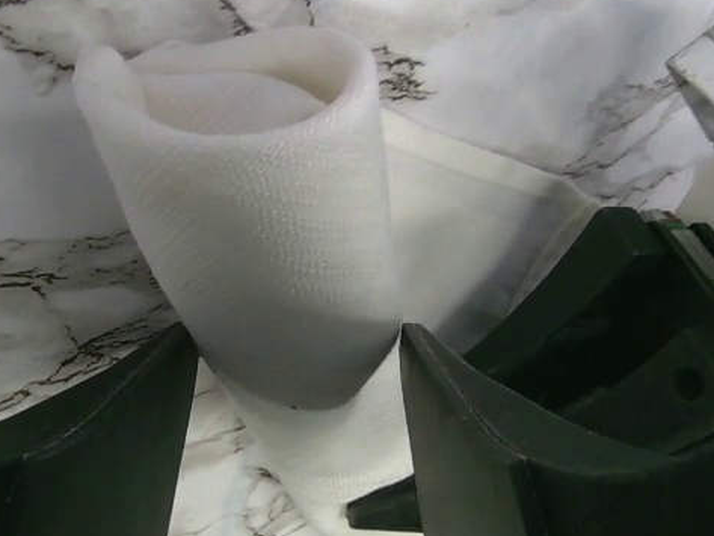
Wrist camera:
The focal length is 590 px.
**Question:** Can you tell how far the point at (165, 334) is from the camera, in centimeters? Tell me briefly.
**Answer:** The distance from the camera to the point at (165, 334) is 13.3 centimeters.

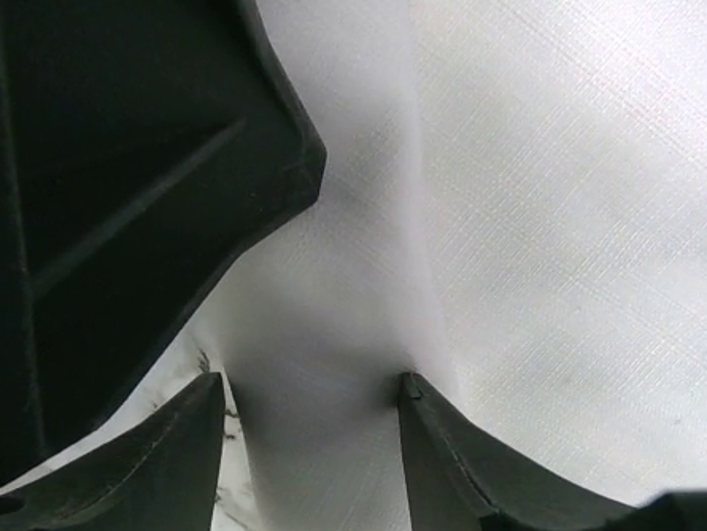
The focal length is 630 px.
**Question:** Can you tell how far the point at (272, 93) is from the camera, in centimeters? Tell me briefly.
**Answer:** The distance from the camera to the point at (272, 93) is 9.3 centimeters.

